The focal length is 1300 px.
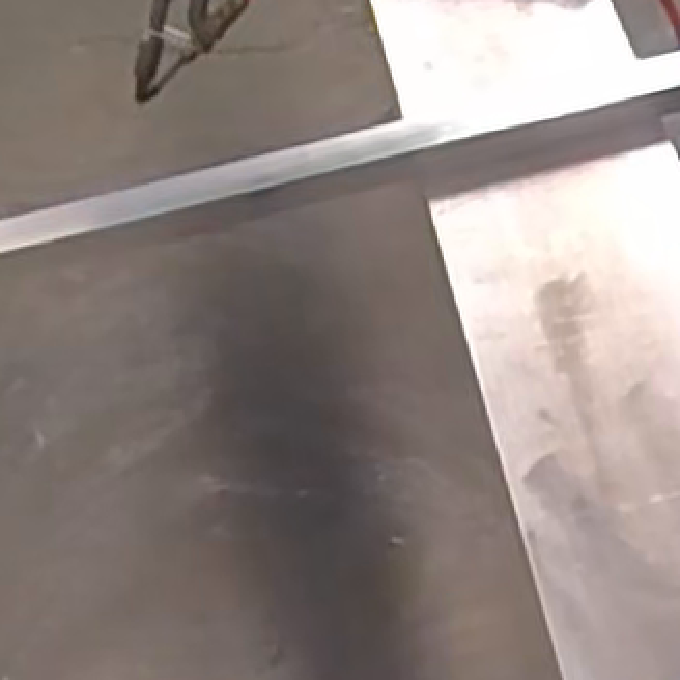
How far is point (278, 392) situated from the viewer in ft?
5.30

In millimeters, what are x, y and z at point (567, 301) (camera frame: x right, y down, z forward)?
(127, -21, 724)

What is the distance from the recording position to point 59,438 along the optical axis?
1.60 metres

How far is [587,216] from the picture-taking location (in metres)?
0.77

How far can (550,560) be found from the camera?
2.106ft

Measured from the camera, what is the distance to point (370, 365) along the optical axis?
63.75 inches

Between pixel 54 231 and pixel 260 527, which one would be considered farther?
pixel 260 527

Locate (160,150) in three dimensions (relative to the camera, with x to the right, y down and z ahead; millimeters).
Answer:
(-247, -261, 1815)

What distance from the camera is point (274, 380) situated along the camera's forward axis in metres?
1.63

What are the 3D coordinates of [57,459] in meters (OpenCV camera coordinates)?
(-0.341, 0.144, 1.585)

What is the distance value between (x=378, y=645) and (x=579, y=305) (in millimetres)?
779

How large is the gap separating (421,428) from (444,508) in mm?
115

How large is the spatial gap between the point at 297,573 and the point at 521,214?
0.80 m

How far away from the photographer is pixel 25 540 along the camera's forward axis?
151.6 cm

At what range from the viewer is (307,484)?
5.055 ft

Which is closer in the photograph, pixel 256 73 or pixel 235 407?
pixel 235 407

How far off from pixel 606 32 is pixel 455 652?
30.40 inches

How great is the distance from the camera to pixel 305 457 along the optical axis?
156.7cm

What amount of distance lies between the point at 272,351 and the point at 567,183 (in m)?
0.91

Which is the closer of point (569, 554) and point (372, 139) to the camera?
point (569, 554)

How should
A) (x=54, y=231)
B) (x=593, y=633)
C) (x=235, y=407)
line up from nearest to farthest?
(x=593, y=633) → (x=54, y=231) → (x=235, y=407)

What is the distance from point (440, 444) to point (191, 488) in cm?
30.2

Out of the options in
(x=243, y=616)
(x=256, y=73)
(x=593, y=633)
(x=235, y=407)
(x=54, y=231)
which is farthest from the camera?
(x=256, y=73)
